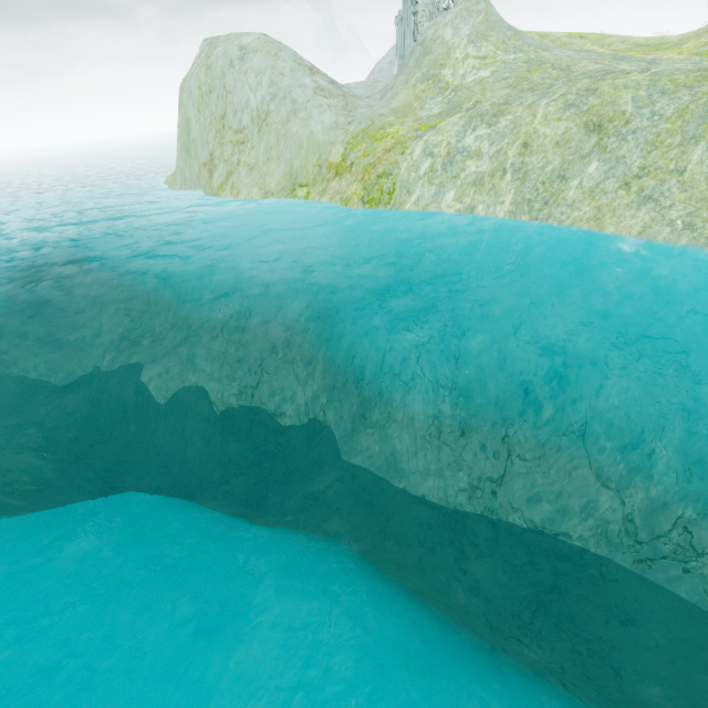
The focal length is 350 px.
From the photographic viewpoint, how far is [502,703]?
4309mm

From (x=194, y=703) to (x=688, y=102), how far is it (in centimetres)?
1755

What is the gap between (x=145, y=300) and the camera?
22.3 m

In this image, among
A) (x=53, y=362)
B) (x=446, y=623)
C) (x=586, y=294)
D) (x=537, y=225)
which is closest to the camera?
(x=446, y=623)

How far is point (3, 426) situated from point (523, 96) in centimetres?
2767

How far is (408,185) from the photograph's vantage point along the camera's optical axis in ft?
50.9

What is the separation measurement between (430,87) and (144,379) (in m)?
20.5

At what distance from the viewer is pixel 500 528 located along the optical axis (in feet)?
33.4

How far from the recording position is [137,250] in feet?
79.9

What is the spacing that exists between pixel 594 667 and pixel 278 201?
71.2 ft

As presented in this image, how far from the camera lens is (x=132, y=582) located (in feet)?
16.9

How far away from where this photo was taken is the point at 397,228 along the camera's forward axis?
15508mm

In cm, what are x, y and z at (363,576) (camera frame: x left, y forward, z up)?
(-17, 628, -396)

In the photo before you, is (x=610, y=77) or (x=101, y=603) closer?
(x=101, y=603)

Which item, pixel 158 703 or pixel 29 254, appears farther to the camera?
pixel 29 254

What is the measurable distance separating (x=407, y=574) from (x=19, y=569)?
285 inches

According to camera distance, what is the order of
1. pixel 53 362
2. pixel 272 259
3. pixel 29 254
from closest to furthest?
pixel 272 259, pixel 53 362, pixel 29 254

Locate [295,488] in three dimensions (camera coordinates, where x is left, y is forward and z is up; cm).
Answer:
(221, 1350, -513)

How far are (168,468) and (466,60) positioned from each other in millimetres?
24421

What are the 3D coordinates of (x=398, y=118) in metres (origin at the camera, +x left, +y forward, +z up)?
(-2.28, 18.00, 11.95)

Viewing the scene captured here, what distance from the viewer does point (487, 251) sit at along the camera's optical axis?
13062 millimetres

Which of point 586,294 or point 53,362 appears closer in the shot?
point 586,294

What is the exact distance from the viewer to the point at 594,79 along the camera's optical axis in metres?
12.9
